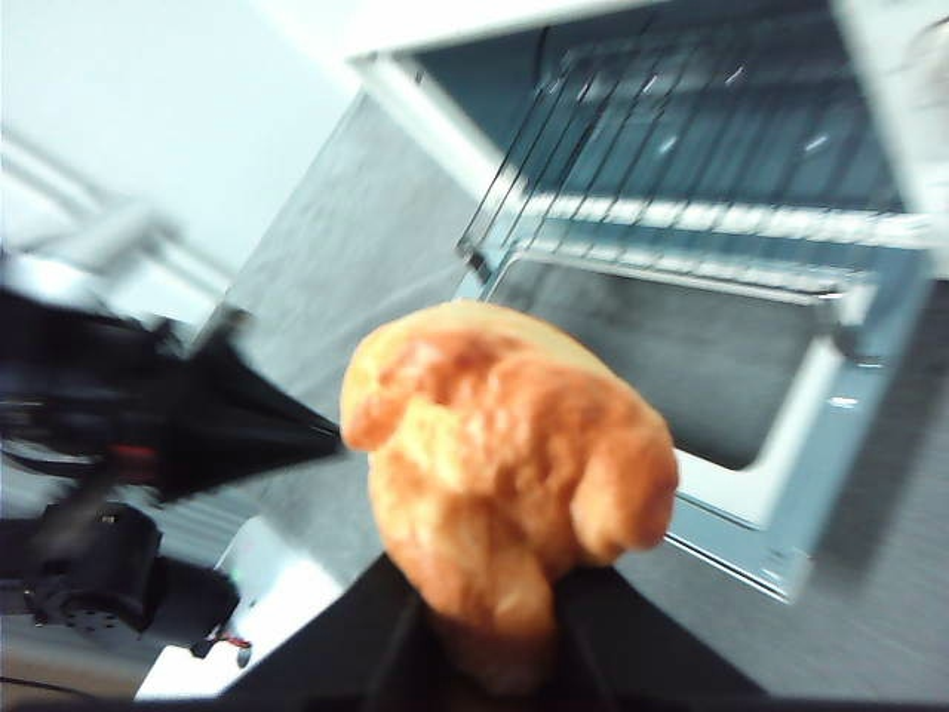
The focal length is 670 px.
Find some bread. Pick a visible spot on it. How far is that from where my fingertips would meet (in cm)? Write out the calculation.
Where the fingertips would meet: at (491, 514), depth ~ 12.3 cm
Bread: at (496, 460), depth ~ 8.3 cm
Ahead = object depth - fingertip depth = 8.3 - 12.3 = -4.0 cm
Right of the fingertips ~ 0.0 cm
Down from the fingertips ~ -1.6 cm
Distance = sqrt(ahead**2 + right**2 + down**2) = sqrt((-4.0)**2 + 0.0**2 + (-1.6)**2) = 4.3 cm
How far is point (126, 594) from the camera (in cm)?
45.9
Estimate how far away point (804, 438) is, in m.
0.293
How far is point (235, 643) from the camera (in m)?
0.506
